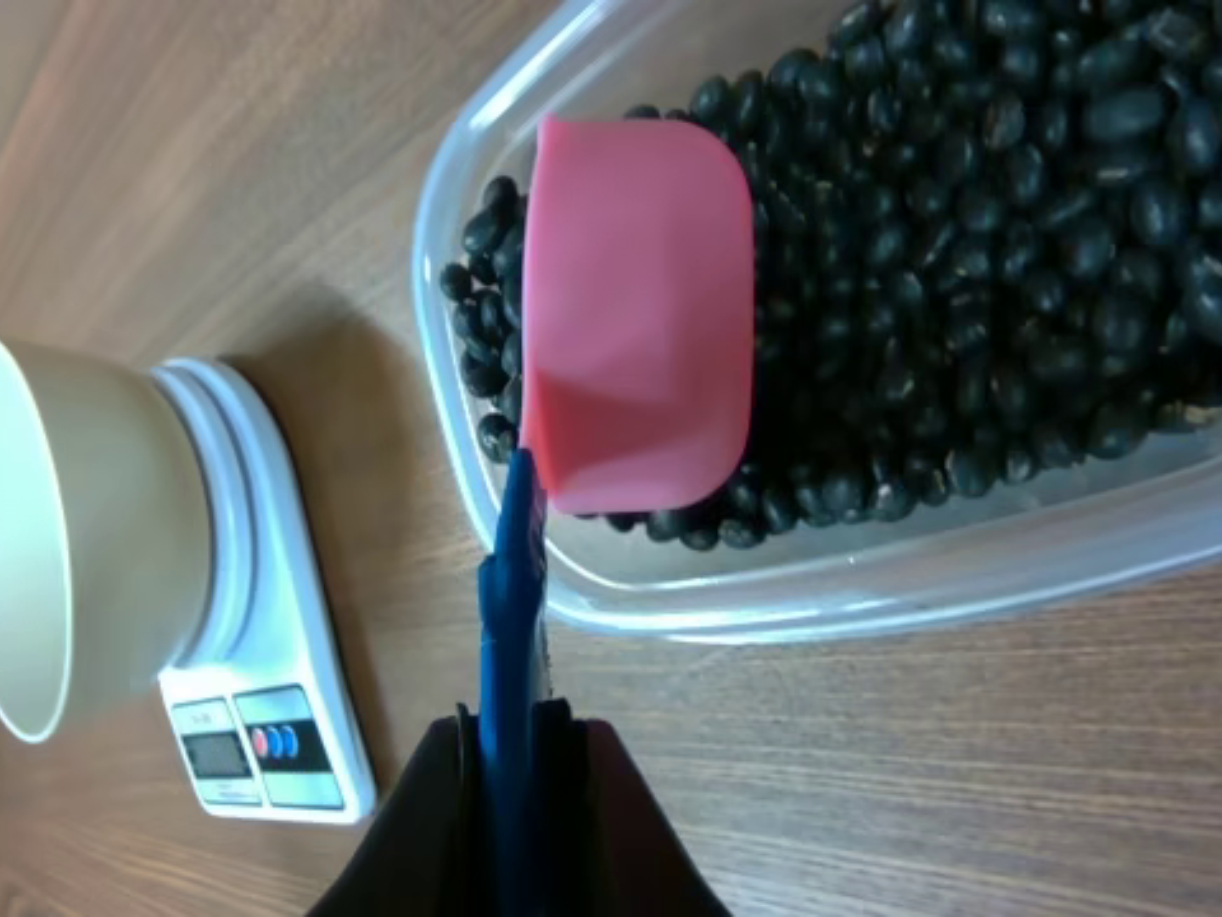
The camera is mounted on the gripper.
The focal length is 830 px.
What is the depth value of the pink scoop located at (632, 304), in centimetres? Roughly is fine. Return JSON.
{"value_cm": 13}

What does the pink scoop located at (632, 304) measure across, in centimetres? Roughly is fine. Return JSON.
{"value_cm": 4}

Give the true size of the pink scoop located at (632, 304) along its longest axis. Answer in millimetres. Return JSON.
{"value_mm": 65}

